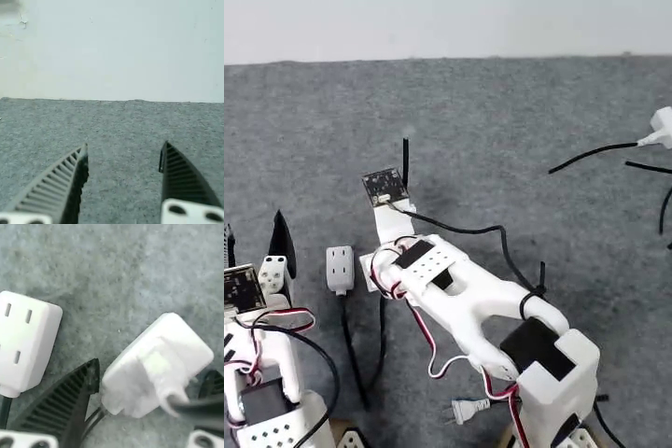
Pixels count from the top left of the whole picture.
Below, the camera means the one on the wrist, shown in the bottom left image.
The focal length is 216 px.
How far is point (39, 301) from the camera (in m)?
0.110
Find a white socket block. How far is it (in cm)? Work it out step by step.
Location: (19, 342)
Endpoints: (3, 396), (32, 298)
Apparent size = sqrt((32 - 3)**2 + (396 - 298)**2) = 102 px
Actual size ~ 5.7 cm
Distance from the camera = focal length * actual size / apparent size = 216 * 5.7 / 102 = 12.1 cm
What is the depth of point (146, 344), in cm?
10.5
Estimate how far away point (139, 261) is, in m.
0.112
